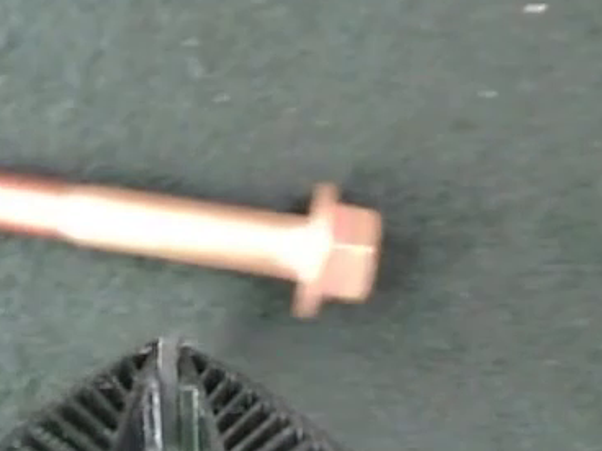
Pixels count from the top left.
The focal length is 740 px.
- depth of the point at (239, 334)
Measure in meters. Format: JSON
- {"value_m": 0.140}
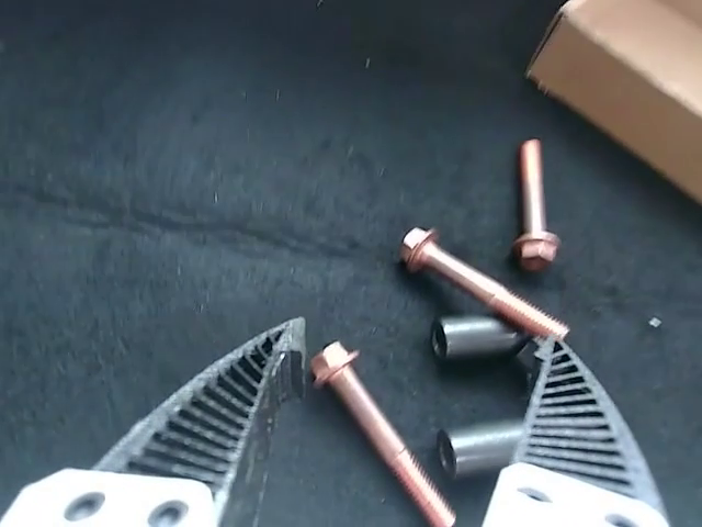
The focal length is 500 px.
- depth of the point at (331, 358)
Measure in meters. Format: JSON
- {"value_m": 0.183}
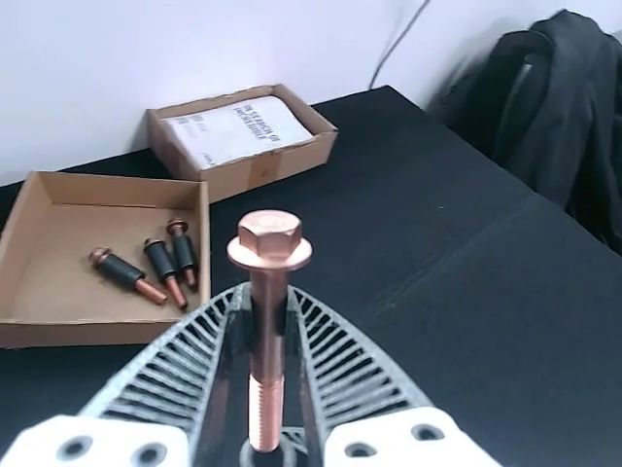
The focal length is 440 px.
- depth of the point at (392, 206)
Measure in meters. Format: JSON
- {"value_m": 0.550}
